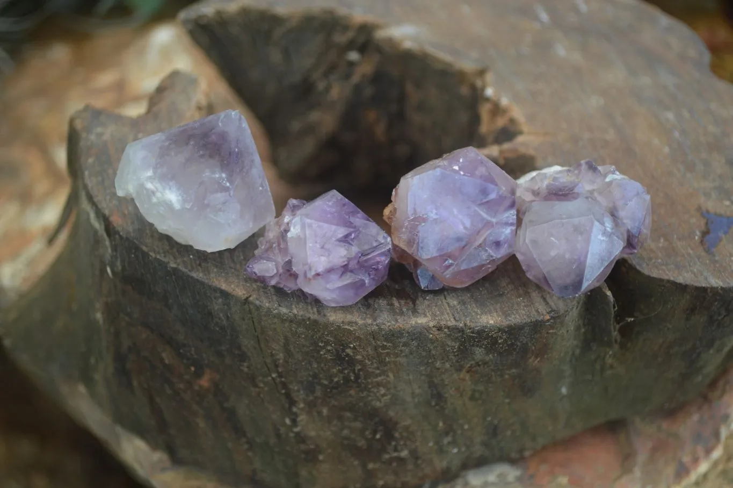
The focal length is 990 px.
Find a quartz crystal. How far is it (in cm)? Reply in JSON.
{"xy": [199, 182], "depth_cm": 29.8}
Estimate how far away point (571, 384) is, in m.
0.337
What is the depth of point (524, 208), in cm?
30.5
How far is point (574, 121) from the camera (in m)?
0.364
